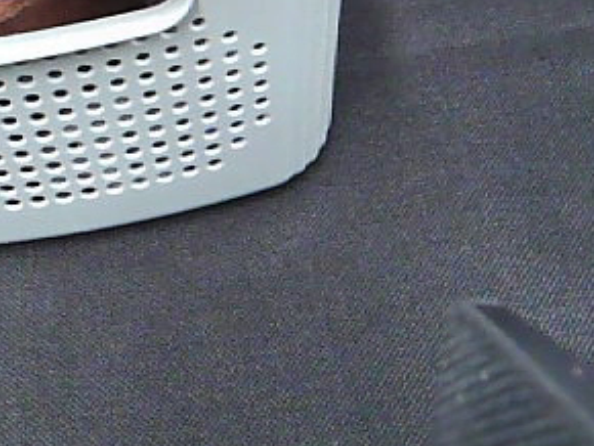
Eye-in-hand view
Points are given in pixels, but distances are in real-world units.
A straight line from the spot at (578, 428) to the spot at (439, 230) would be 34cm long.
Straight-line distance, the spot at (437, 334) to the spot at (248, 440): 8cm.
The vector from the spot at (351, 148) to the spot at (85, 172) has a length of 13cm.
The distance from the camera to the spot at (439, 230) comes out to 43cm.
Of the spot at (248, 440) and the spot at (351, 148), the one with the larger depth is the spot at (351, 148).
